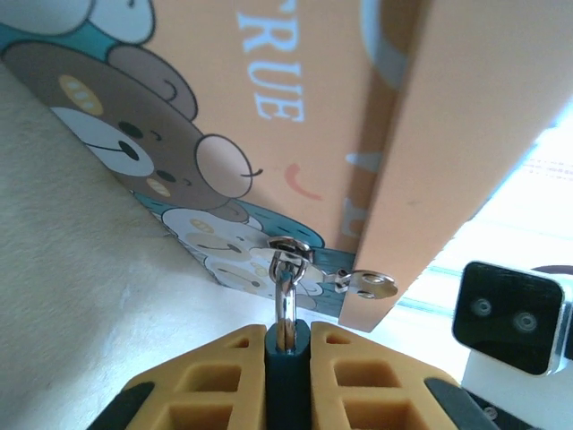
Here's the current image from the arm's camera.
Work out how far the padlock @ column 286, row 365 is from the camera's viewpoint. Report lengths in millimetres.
75
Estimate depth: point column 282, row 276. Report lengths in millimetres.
88
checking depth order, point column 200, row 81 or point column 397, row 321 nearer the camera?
point column 200, row 81
